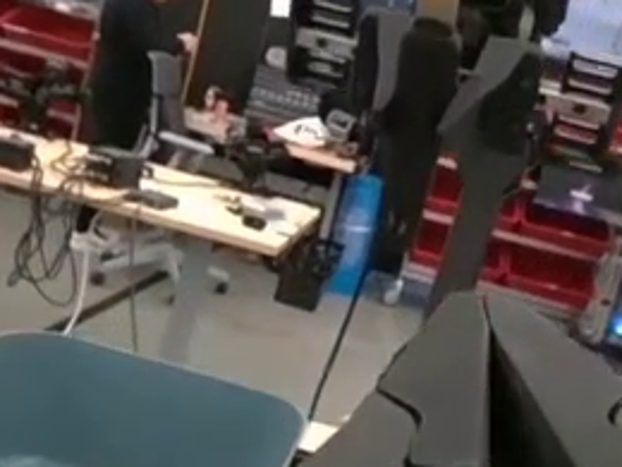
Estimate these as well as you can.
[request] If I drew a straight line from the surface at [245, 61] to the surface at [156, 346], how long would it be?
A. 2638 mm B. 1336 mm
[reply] A. 2638 mm
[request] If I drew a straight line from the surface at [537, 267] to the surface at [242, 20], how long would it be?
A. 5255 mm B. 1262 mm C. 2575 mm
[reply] C. 2575 mm
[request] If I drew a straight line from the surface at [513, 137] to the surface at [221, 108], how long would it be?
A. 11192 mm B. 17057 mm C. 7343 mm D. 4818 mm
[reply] D. 4818 mm
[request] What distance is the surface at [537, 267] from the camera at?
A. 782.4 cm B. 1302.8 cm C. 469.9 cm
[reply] C. 469.9 cm
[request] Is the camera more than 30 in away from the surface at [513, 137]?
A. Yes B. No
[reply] B. No
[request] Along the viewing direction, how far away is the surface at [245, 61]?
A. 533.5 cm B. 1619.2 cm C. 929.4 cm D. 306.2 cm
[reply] A. 533.5 cm
